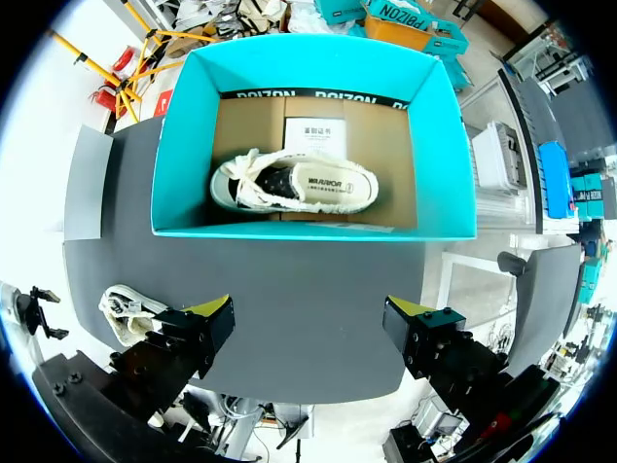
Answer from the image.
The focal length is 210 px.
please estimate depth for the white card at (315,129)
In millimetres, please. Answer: 343 millimeters.
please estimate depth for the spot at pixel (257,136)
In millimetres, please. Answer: 342 millimeters.
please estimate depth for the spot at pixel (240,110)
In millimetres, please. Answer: 338 millimeters.
